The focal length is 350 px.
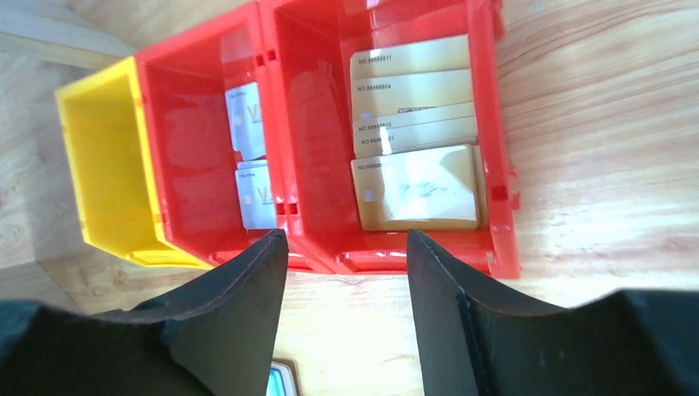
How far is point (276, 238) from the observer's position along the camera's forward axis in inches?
5.20

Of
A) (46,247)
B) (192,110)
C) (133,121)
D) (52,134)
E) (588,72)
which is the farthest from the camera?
(46,247)

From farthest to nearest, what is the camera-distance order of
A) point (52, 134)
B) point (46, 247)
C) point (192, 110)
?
point (46, 247), point (52, 134), point (192, 110)

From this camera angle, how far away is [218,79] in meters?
0.309

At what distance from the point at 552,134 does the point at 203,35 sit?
22.7cm

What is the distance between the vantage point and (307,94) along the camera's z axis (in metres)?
0.219

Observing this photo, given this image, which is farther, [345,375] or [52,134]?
[52,134]

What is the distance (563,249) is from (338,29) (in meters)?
0.206

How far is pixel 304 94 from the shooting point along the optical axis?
217 millimetres

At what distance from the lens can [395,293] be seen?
0.894 ft

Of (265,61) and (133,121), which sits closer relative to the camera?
(265,61)

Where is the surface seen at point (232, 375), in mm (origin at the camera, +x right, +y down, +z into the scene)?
(-26, 41, 81)

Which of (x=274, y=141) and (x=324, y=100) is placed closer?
(x=274, y=141)

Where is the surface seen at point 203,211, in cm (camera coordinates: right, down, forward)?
(-11.8, 1.3, 29.1)

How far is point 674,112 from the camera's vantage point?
18.4 centimetres

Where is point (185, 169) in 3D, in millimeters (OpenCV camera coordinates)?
(-127, -21, 278)

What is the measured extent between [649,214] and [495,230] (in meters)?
0.106

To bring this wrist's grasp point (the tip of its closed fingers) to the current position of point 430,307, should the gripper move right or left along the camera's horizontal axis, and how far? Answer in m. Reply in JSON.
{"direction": "right", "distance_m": 0.031}

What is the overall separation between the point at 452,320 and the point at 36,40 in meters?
0.361

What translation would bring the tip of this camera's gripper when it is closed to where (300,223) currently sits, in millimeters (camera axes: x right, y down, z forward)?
(-21, -2, 57)

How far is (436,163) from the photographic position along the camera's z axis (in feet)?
0.771

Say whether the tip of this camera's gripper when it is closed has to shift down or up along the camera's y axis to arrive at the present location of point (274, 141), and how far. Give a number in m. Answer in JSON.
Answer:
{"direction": "up", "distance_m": 0.050}

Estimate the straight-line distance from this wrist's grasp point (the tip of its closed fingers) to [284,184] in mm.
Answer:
70

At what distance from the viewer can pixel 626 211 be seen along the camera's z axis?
0.652ft

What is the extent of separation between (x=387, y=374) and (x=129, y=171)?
0.313 meters

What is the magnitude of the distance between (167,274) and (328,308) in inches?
8.37

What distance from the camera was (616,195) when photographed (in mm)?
199
